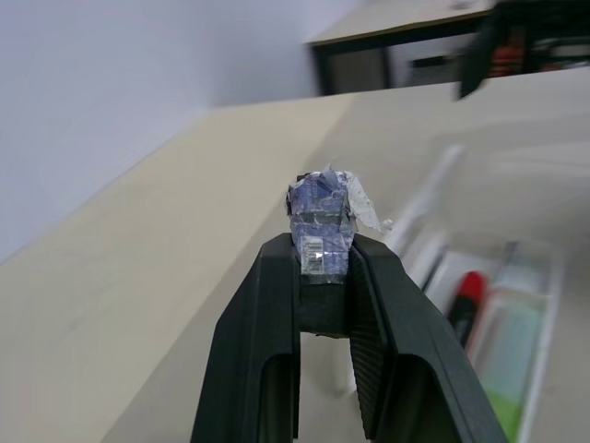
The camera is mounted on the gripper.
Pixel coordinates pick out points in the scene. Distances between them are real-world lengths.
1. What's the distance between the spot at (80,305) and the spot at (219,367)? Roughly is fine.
around 40 cm
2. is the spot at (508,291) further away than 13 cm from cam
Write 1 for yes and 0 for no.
1
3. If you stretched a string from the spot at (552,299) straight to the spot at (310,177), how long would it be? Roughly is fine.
around 25 cm
